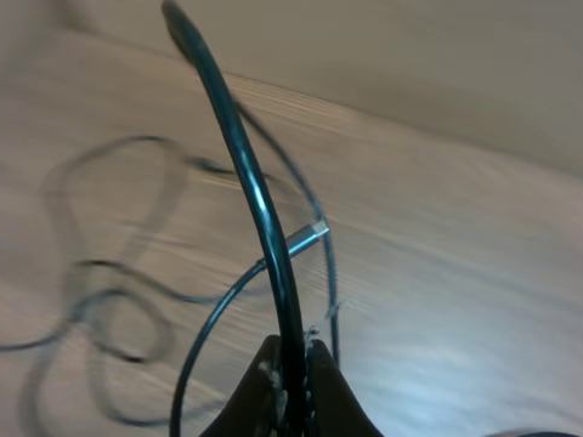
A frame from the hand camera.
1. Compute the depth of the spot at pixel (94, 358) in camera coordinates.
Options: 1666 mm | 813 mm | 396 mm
396 mm
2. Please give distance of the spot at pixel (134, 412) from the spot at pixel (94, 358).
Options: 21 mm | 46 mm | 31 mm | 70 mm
70 mm
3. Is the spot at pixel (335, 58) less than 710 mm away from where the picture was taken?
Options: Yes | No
Yes
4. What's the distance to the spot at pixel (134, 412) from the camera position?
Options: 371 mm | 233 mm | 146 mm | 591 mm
371 mm
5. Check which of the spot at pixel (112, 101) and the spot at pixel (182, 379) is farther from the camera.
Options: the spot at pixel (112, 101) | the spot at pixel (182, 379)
the spot at pixel (112, 101)
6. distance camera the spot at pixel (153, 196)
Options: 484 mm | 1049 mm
484 mm
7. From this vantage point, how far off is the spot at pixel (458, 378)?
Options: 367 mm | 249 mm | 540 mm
367 mm
